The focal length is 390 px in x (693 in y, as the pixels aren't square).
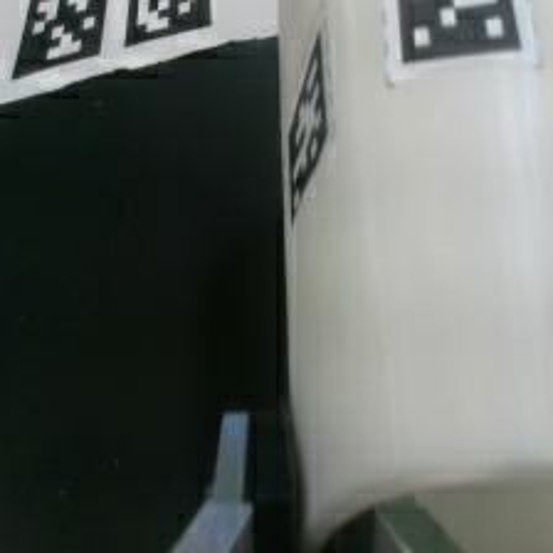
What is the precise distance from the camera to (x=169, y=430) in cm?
13.5

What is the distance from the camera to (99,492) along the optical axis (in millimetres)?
128

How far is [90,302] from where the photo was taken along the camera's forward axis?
0.511 feet

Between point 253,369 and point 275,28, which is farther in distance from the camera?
point 275,28

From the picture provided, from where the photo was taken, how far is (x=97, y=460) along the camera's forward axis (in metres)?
0.13

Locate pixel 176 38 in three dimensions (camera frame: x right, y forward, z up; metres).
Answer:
(-0.060, 0.226, 0.076)

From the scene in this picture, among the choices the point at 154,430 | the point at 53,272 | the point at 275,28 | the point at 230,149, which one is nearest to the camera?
the point at 154,430

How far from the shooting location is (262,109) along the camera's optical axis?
0.648 feet

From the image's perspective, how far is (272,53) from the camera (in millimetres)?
216

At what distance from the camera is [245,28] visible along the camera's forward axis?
8.90 inches

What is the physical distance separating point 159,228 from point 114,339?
0.03m

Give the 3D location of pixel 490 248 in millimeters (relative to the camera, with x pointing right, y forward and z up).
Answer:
(31, 57, 2)

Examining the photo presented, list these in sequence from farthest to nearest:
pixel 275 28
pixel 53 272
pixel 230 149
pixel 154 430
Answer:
pixel 275 28, pixel 230 149, pixel 53 272, pixel 154 430

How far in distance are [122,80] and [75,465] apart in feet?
0.42

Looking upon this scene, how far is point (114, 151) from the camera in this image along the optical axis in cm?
19.0

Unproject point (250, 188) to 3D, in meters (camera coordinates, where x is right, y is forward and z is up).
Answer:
(-0.014, 0.177, 0.021)

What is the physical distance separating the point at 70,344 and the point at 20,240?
0.150ft

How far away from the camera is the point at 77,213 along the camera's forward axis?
175 mm

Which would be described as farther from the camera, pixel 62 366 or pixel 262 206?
pixel 262 206

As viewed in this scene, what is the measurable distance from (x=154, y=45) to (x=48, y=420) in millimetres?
134

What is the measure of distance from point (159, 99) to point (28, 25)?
0.338ft

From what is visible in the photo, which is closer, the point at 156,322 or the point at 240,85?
the point at 156,322

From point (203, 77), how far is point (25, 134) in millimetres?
91
